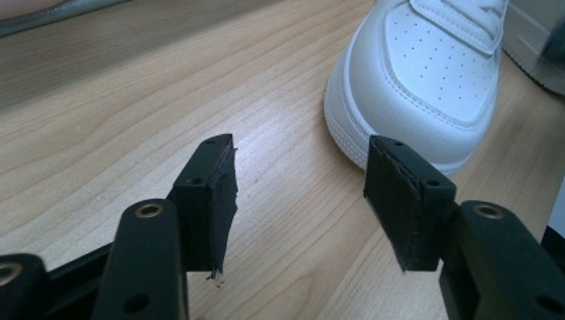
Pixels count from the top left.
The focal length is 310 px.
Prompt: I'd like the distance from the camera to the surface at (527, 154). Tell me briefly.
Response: Measured from the camera, the surface at (527, 154) is 24.6 centimetres away.

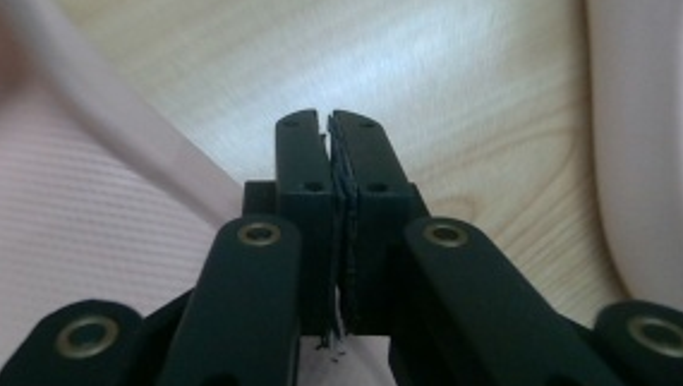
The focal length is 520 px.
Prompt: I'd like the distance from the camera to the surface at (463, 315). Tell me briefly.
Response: Measured from the camera, the surface at (463, 315) is 6.1 centimetres away.

